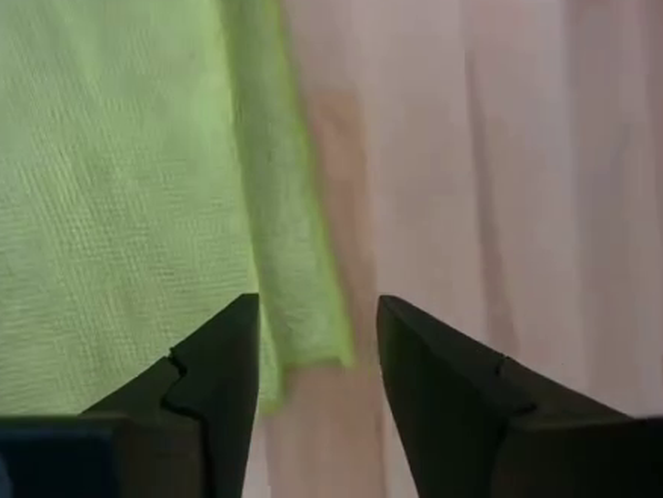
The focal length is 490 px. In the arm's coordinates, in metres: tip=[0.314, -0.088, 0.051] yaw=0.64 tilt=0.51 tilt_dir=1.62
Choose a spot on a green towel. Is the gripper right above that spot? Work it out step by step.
Green towel: at (50, 159)
Where the gripper would land: (264, 300)
Offset right in the image ≈ -0.062 m
Offset up in the image ≈ 0.040 m
Image right, in the arm's axes = (cos(yaw), sin(yaw)) = (cos(0.64), sin(0.64)) = (0.802, 0.597)
Image up, in the arm's axes = (-sin(yaw), cos(yaw)) = (-0.597, 0.802)
Move = offset right × image right + offset up × image up = -0.062 × (0.802, 0.597) + 0.040 × (-0.597, 0.802) = (-0.074, -0.005) m
New position = tip + move = (0.314, -0.088) + (-0.074, -0.005) = (0.240, -0.093) m
Length of the move = √((-0.074)² + (-0.005)²) = 0.074 m
Lined up (within 0.02 m)? 0.074 ≥ 0.02, so no
